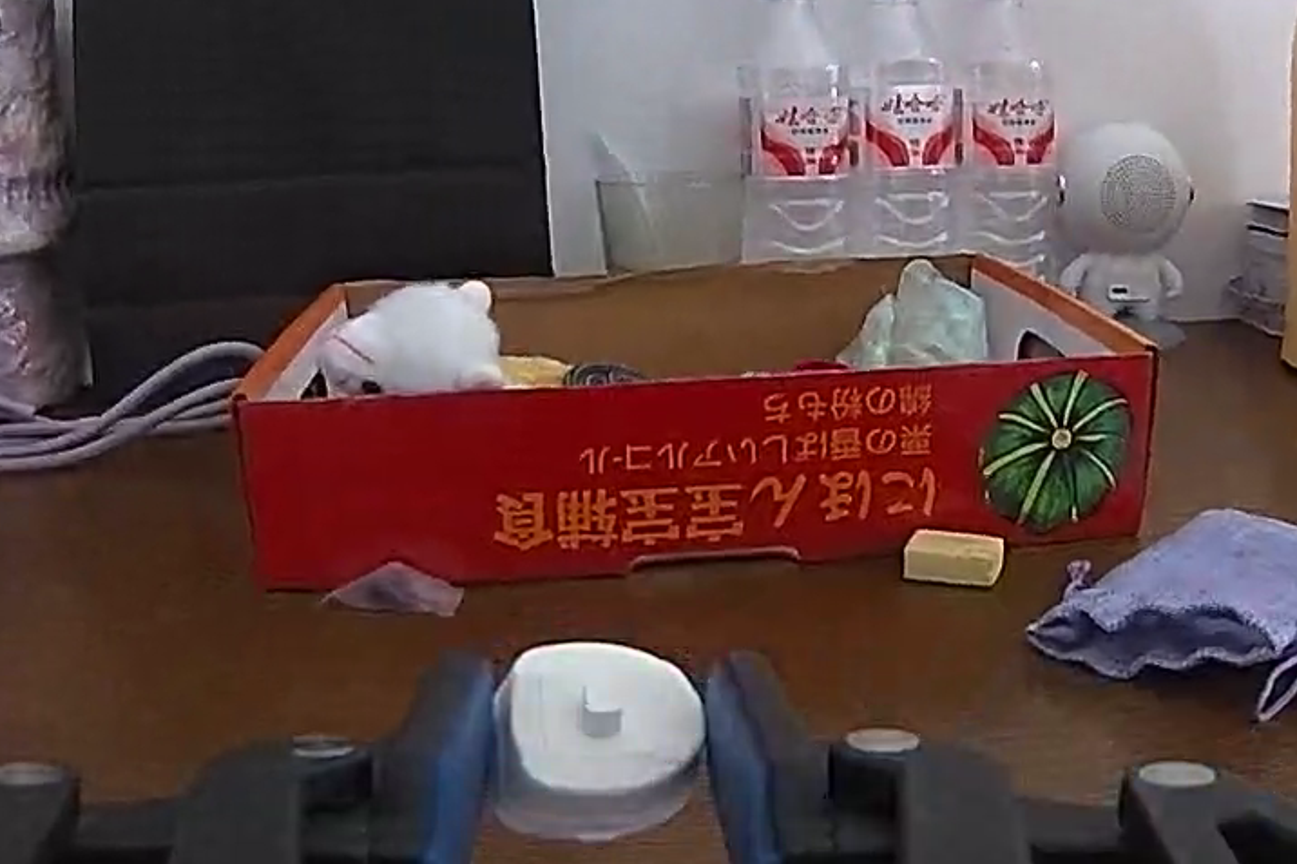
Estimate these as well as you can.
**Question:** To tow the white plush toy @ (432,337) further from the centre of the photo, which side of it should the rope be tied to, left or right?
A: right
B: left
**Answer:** B

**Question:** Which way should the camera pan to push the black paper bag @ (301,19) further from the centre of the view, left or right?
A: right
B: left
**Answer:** A

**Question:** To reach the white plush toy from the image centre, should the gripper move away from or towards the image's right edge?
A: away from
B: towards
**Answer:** A

